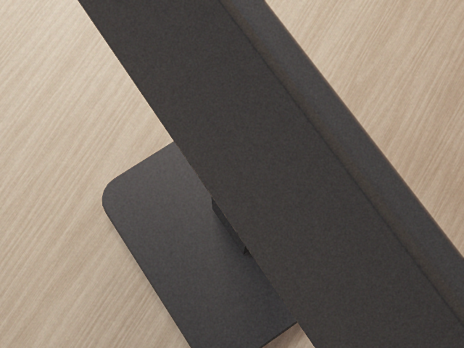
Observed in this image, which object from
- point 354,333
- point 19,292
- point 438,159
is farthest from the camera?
point 438,159

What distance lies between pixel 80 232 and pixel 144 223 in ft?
0.22

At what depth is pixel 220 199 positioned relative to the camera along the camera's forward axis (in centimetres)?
43.5

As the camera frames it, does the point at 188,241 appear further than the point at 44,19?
No

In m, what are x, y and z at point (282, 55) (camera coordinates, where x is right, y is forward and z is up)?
(0.014, 0.169, 0.033)

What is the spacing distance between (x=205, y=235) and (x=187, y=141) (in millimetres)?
207

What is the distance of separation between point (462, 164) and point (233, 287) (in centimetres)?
27.1

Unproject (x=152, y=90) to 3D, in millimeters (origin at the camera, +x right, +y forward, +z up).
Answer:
(-55, 423, 58)

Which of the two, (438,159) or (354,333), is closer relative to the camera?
(354,333)

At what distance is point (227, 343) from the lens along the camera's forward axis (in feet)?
1.90

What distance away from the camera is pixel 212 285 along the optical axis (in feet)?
1.95

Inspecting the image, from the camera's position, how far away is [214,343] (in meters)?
0.58

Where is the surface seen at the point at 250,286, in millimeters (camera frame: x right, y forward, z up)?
(18, 594, -108)

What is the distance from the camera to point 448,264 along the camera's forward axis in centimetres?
15.4

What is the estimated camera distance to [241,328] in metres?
0.58

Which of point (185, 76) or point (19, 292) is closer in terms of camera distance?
point (185, 76)

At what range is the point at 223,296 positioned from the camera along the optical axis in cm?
59.1

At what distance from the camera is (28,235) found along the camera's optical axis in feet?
2.02

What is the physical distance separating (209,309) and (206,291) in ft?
0.06

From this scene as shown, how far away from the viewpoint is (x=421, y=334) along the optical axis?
0.19m

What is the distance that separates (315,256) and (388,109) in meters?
0.42

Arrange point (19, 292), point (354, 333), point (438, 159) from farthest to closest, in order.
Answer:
point (438, 159)
point (19, 292)
point (354, 333)

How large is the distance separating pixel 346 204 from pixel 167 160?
452mm
